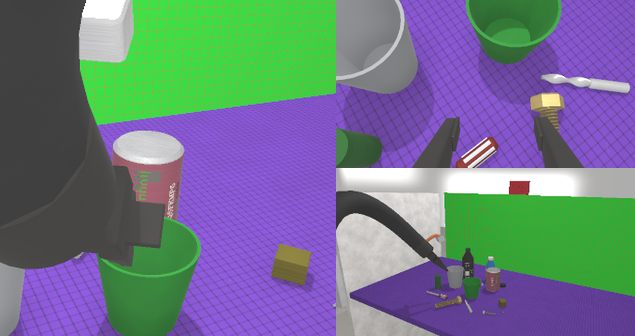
**Tell me the horizontal and vertical moves to align the end effector with the cylinder at (342,150). In metres, please.**
Left by 0.119 meters; down by 0.058 meters

**What's the remaining forward stroke to the cylinder at (342,150) in metres?**
0.049 meters

